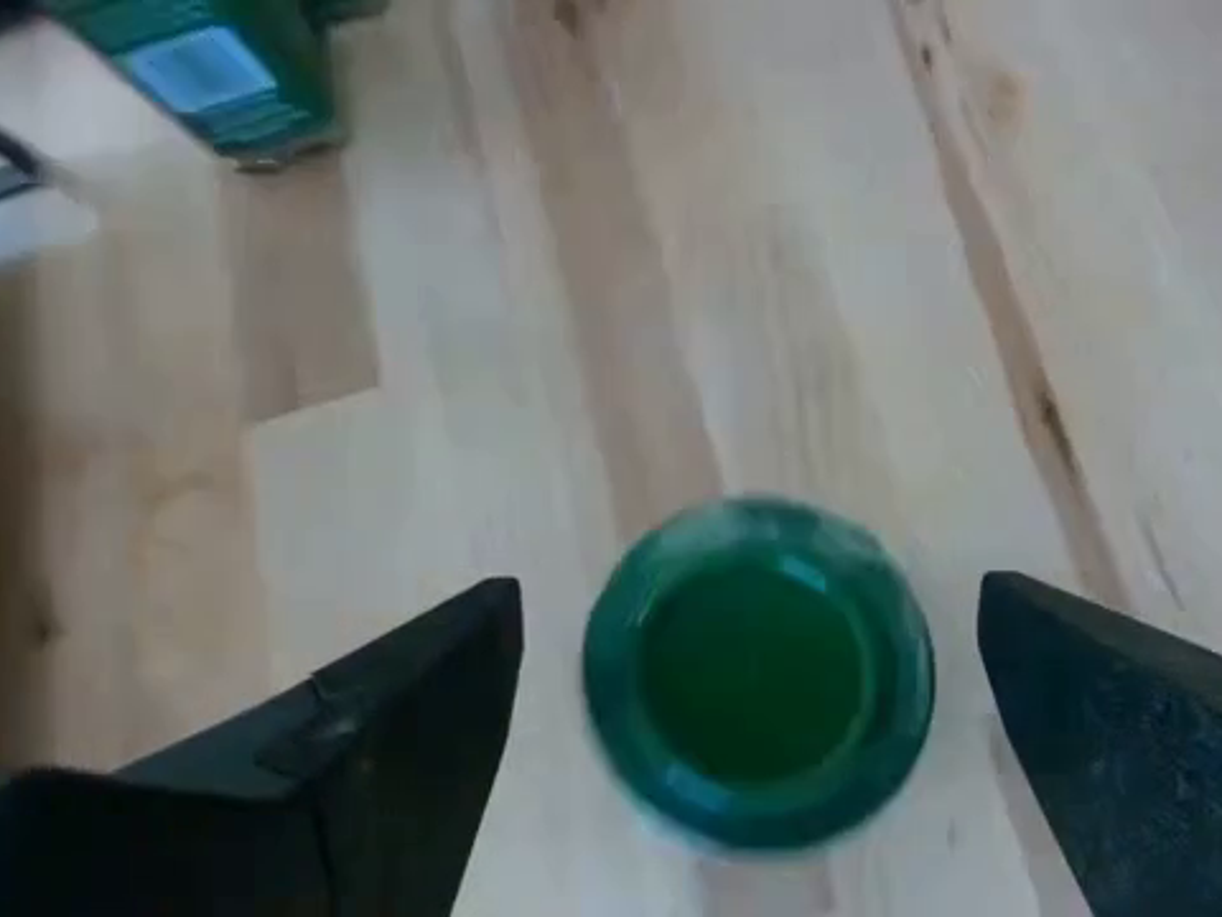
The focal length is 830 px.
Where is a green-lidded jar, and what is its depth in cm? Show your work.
Pixel: (754, 640)
Endpoints: (584, 673), (933, 673)
Span in pixels = 933 - 584 = 349 px
Actual span ≈ 4.5 cm
Depth = focal length × actual span / span in pixels = 830 × 4.5 / 349 = 10.7 cm
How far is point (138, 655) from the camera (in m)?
0.228
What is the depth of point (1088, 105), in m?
0.222
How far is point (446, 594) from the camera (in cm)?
21.9
